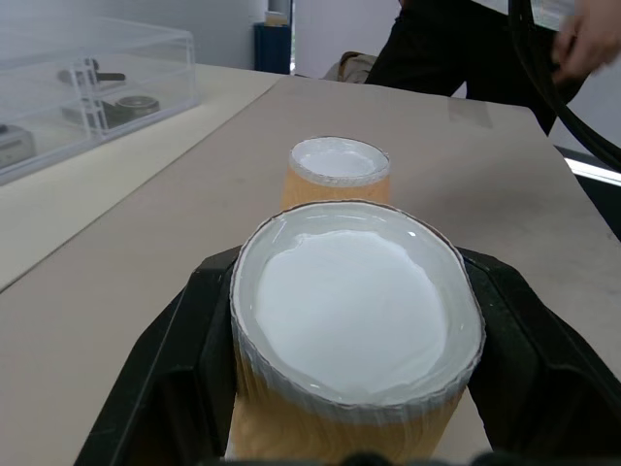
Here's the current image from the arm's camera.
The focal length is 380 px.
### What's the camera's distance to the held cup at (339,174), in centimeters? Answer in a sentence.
The camera sees the held cup at (339,174) at a depth of 19cm.

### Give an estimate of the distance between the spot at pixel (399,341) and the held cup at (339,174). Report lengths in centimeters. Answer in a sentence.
A string stretched from the spot at pixel (399,341) to the held cup at (339,174) would measure 13cm.

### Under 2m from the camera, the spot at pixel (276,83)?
Yes

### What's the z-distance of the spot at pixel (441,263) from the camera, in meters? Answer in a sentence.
The camera is separated from the spot at pixel (441,263) by 0.08m.

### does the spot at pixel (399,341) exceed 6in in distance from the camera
No

